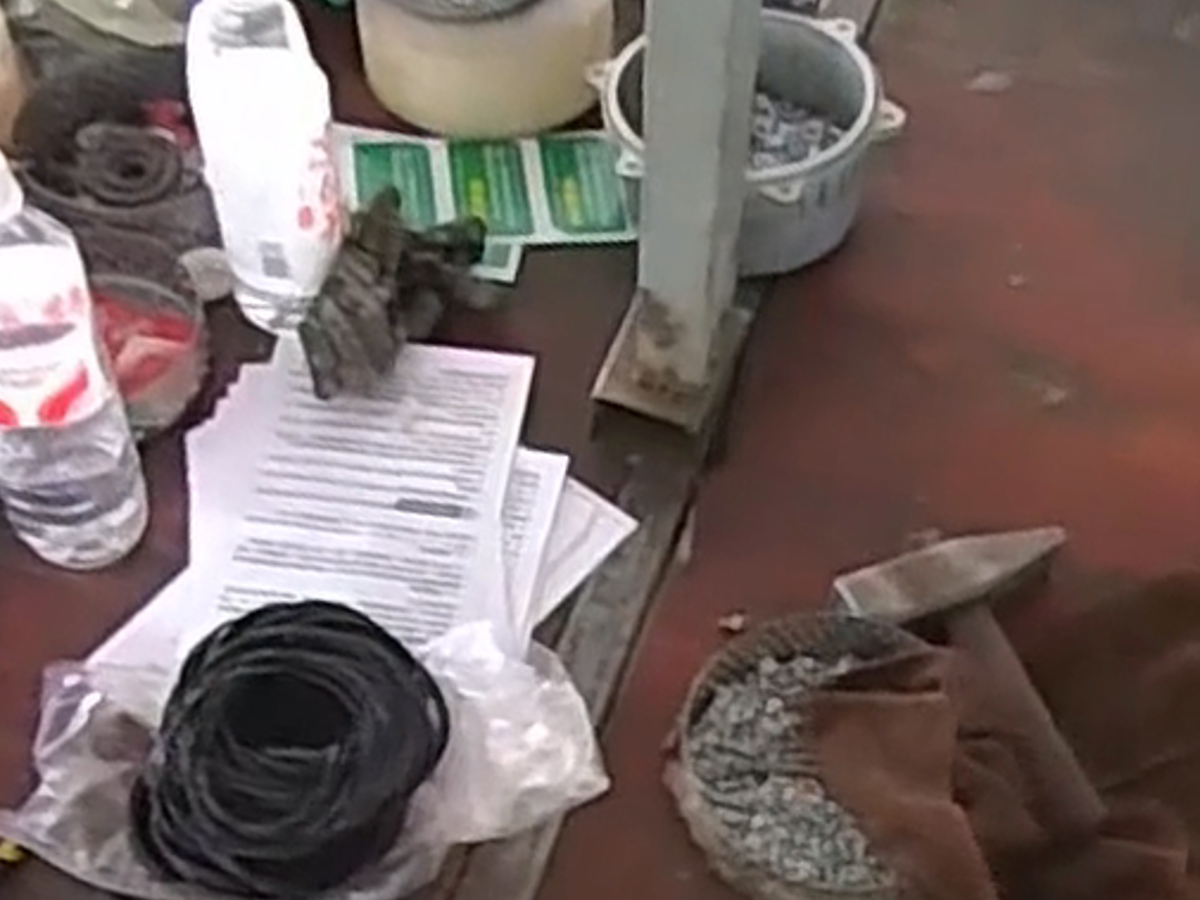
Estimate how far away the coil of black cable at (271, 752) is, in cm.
71.6
